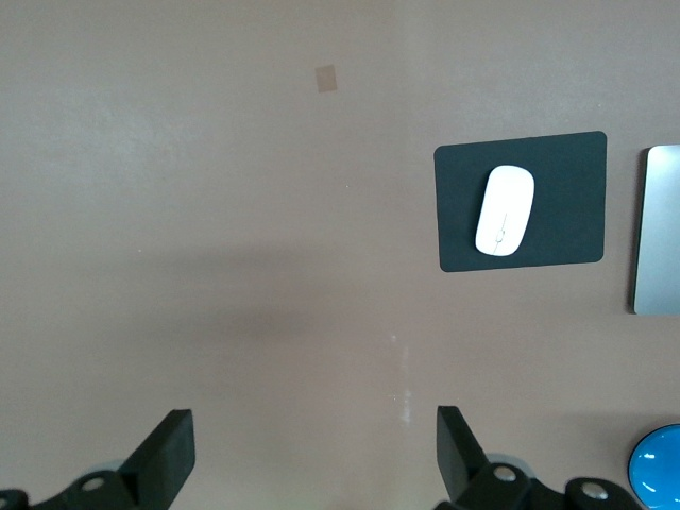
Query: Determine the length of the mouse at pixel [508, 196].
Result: 11.1 centimeters
